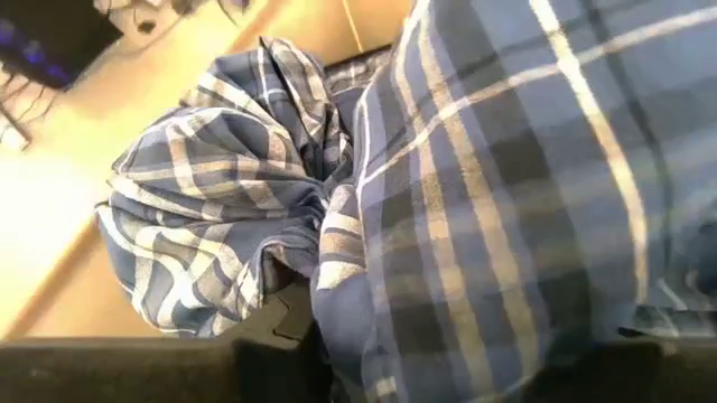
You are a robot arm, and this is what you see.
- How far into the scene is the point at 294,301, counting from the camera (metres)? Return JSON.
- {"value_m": 0.072}
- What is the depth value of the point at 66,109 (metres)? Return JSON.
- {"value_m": 1.836}
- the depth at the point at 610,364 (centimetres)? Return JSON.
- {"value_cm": 4.6}
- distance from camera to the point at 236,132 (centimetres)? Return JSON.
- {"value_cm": 12.6}
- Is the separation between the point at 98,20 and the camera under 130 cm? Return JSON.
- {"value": false}
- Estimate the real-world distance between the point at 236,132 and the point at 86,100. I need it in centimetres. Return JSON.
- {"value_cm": 222.7}
